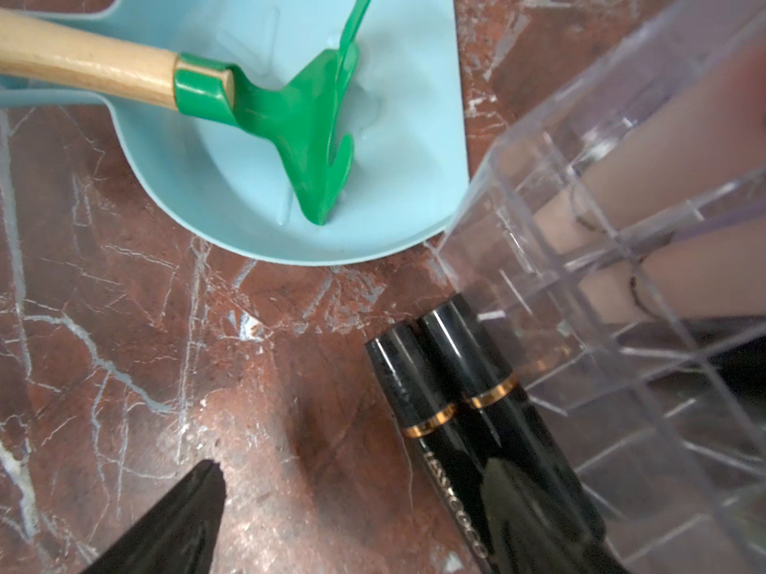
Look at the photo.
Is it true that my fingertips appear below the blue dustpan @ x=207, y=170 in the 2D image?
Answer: yes
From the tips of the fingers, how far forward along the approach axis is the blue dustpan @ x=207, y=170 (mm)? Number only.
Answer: 77
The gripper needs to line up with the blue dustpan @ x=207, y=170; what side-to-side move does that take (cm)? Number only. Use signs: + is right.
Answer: -6.1
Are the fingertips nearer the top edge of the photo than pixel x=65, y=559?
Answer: yes
